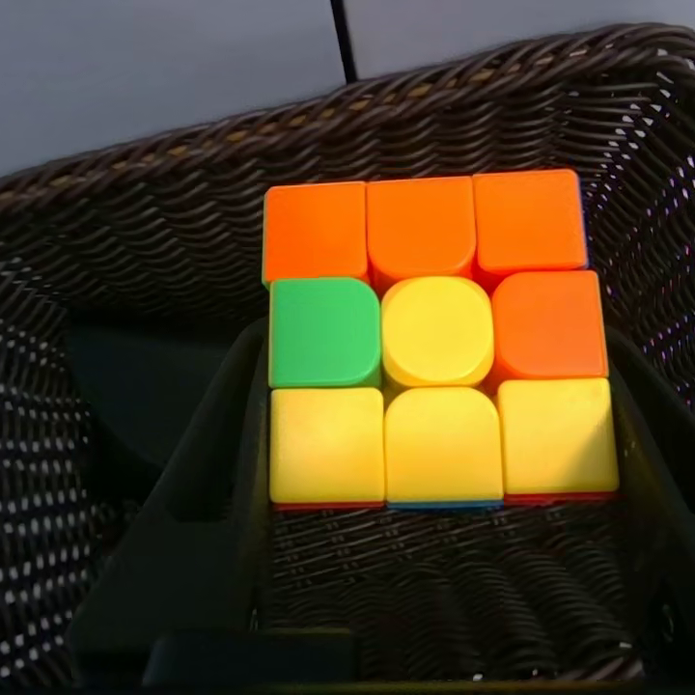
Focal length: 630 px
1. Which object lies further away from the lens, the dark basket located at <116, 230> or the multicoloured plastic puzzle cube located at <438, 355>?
The farther one is the dark basket.
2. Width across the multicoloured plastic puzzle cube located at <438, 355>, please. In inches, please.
Maybe 2.3 inches.
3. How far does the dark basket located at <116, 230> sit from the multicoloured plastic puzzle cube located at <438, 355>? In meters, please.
Roughly 0.161 meters.
